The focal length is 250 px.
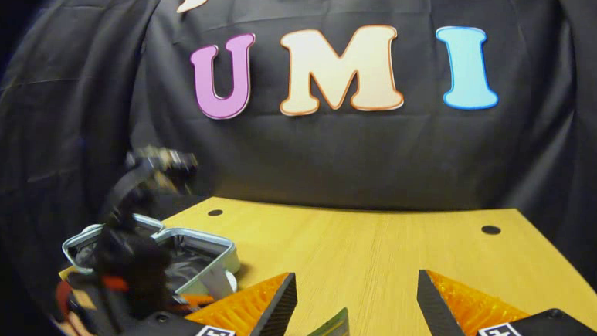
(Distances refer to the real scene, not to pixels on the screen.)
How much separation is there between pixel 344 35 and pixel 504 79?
0.515 meters

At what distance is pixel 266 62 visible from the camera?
28.71 inches

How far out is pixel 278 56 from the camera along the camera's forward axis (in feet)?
2.338

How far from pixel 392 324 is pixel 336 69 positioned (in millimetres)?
712

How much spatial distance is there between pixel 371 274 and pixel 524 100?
0.711 metres

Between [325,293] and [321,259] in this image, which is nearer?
[325,293]

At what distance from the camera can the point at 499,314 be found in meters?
0.064

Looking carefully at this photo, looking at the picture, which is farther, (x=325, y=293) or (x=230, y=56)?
(x=230, y=56)

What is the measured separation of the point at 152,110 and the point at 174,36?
367 millimetres

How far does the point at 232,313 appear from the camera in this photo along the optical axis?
0.331ft

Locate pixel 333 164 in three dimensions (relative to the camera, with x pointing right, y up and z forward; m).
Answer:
(0.105, 0.013, 0.740)

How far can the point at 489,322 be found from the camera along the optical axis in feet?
0.202

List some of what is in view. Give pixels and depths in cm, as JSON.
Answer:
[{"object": "suitcase", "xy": [203, 249], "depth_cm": 53.0}, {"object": "table", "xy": [365, 243], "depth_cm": 55.6}]

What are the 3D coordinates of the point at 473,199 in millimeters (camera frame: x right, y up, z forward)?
(530, -117, 617)

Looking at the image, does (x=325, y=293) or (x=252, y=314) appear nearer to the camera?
(x=252, y=314)

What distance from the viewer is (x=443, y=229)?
553mm

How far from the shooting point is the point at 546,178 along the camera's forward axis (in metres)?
0.494

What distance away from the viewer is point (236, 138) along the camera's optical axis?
827 millimetres
